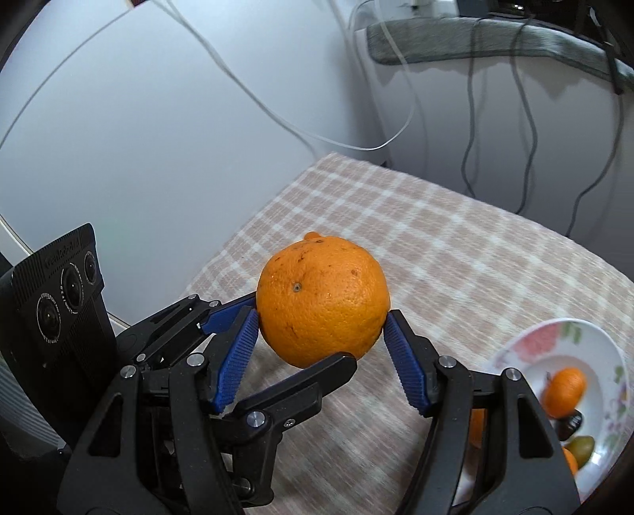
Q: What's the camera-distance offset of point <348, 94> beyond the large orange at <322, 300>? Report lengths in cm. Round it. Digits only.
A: 30
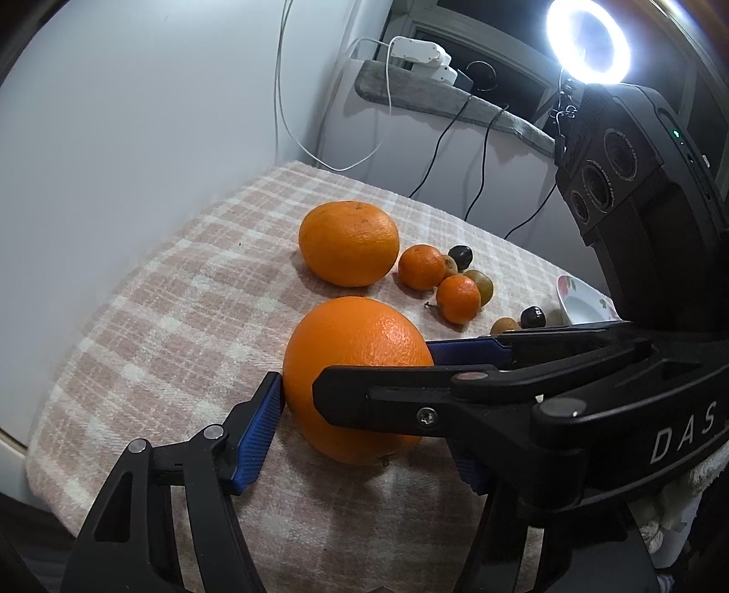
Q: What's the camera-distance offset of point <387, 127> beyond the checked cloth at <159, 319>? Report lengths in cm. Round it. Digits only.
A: 32
